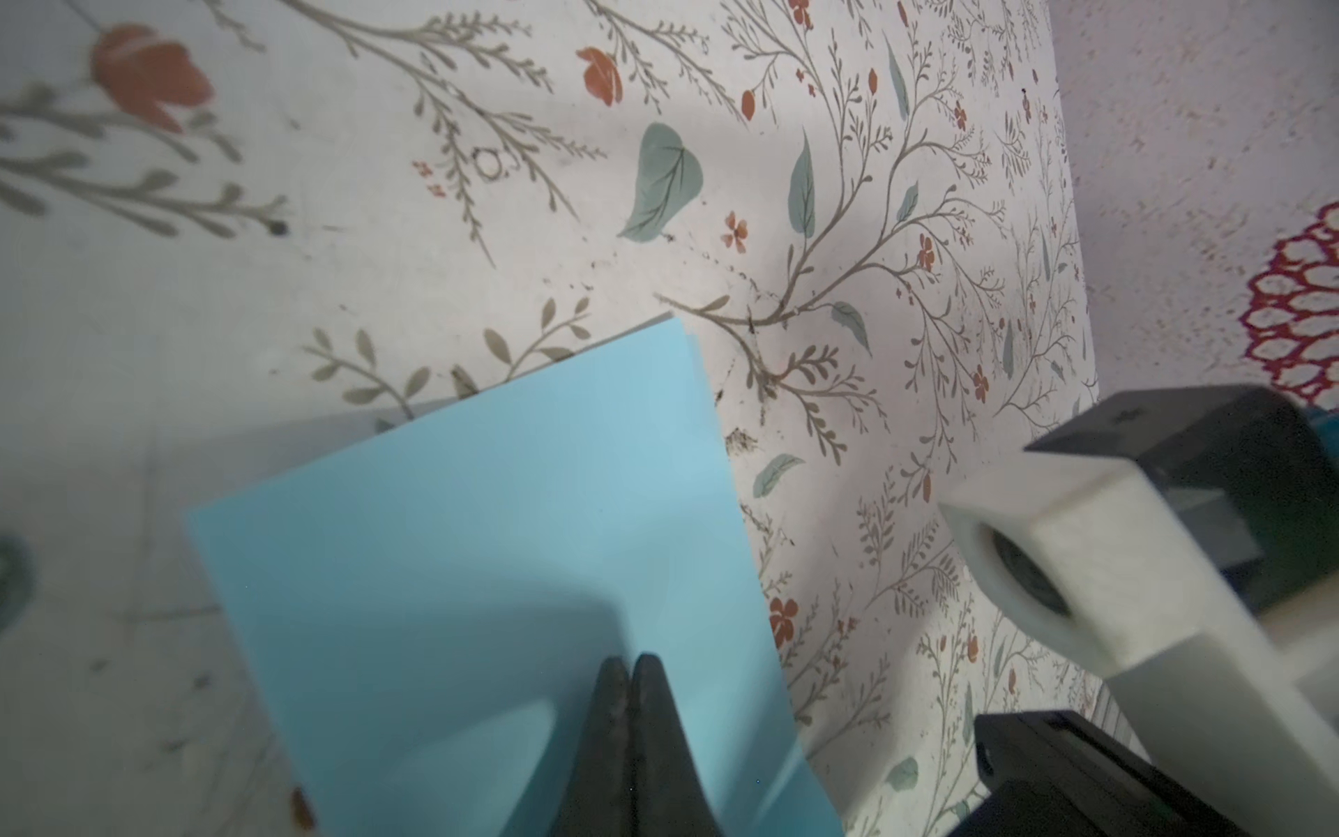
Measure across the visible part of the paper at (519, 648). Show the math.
Actual size ~ 10.2 cm
Edges: (275, 723), (755, 577)
Apparent size = sqrt((755 - 275)**2 + (723 - 577)**2) = 502 px
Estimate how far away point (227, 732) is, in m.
0.063
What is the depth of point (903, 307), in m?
0.188
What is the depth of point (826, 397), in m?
0.152
